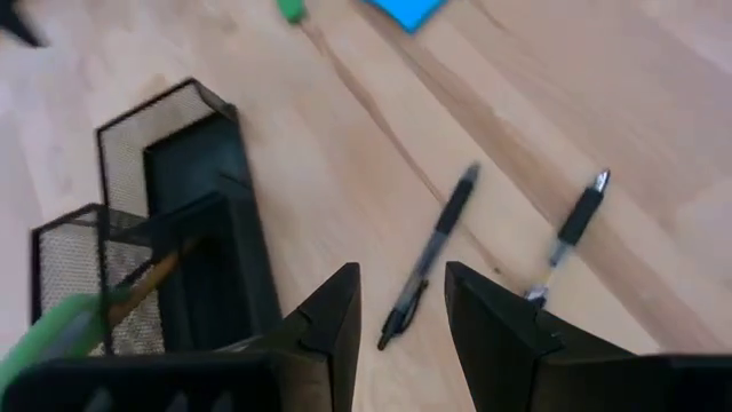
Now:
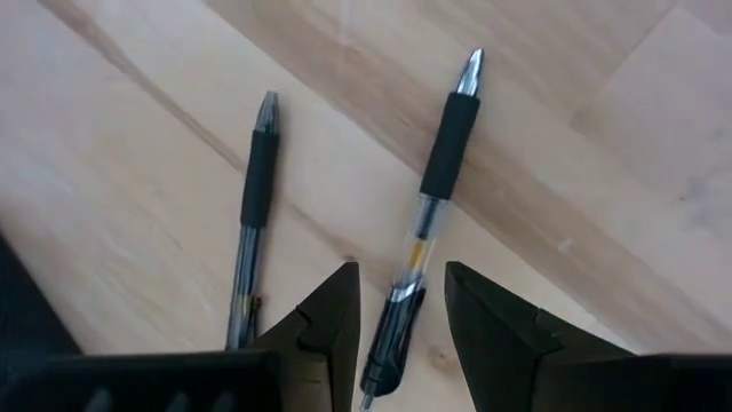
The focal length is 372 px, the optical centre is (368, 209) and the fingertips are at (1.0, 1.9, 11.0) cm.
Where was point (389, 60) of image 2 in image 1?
[551, 163]
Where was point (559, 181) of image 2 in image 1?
[647, 256]
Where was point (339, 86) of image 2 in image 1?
[517, 171]
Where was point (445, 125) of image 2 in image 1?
[579, 205]
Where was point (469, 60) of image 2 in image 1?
[600, 173]
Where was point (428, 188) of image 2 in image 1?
[563, 235]
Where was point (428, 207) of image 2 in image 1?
[560, 247]
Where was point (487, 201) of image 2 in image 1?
[598, 258]
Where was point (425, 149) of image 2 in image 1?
[564, 217]
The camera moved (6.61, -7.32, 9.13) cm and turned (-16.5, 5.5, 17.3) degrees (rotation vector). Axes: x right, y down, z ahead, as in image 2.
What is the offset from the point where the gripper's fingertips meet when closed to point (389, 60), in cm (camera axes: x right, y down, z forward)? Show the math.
Same point in image 1: (551, 163)
Lens distortion: small
Without the rotation = (551, 163) rotated by (16.5, -5.5, -17.3) degrees = (485, 0)
Disparity in x = 485 - 389 = 96 px
Pixels from centre = 485 - 368 = 117 px
Depth = (focal length × move right - pixels from centre × move ahead) / disparity = (372 × 6.61 - 117 × 9.13) / 96 = (2458.92 - 1068.21) / 96 = 1390.71 / 96 = 14.5 cm
Right of the camera = (x - centre x) × depth / focal length = (389 - 368) × 14.5 / 372 = 0.8 cm
Down from the camera = (y - centre y) × depth / focal length = (60 - 209) × 14.5 / 372 = -5.8 cm
From the fingertips = (right, down, depth) - fingertips = (0.8, -5.8, 14.5) - (1.0, 1.9, 11.0) = (-0.2, -7.7, 3.5) cm
Between the fingers? no
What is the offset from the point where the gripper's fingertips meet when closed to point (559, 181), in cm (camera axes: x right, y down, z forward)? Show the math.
Same point in image 1: (647, 256)
Lens distortion: small
Without the rotation = (647, 256) rotated by (16.5, -5.5, -17.3) degrees = (589, 72)
Disparity in y = 72 - 181 = -109 px
Pixels from centre = 72 - 209 = -137 px
Depth = (focal length × move down - pixels from centre × move ahead) / disparity = (372 × (-7.32) - (-137) × 9.13) / (-109) = (-2723.04 - (-1250.81)) / (-109) = -1472.23 / (-109) = 13.5 cm
Right of the camera = (x - centre x) × depth / focal length = (559 - 368) × 13.5 / 372 = 6.9 cm
Down from the camera = (y - centre y) × depth / focal length = (181 - 209) × 13.5 / 372 = -1.0 cm
From the fingertips = (right, down, depth) - fingertips = (6.9, -1.0, 13.5) - (1.0, 1.9, 11.0) = (5.9, -2.9, 2.5) cm
Between the fingers? no
